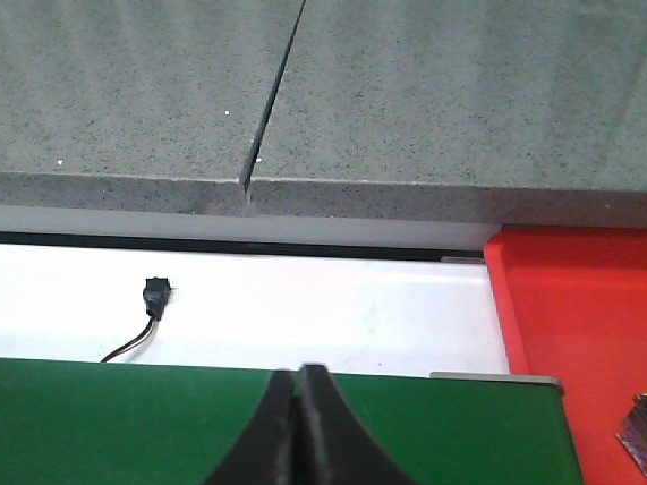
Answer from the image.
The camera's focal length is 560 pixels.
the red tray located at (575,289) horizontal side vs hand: right
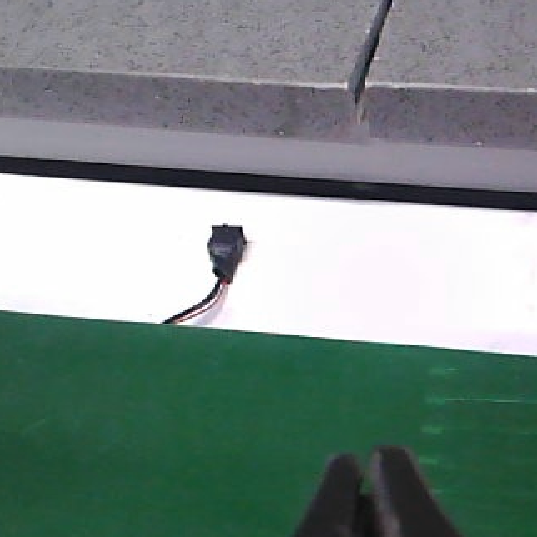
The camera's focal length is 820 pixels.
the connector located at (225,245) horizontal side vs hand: left
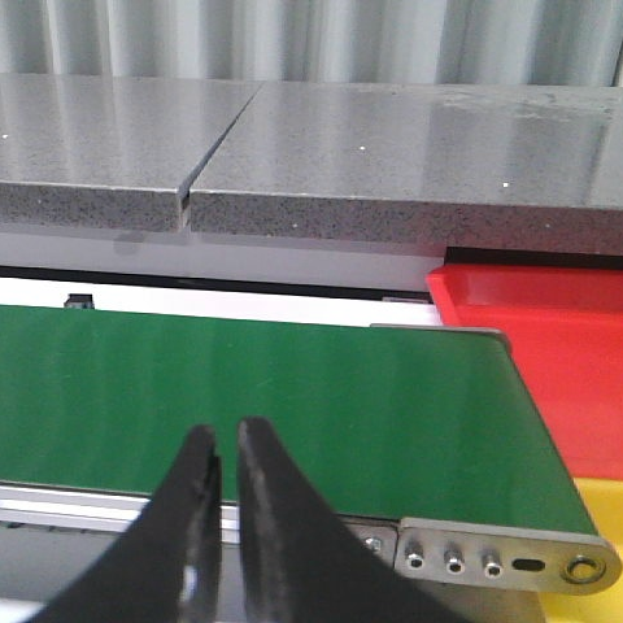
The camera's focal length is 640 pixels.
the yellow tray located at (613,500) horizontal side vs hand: right
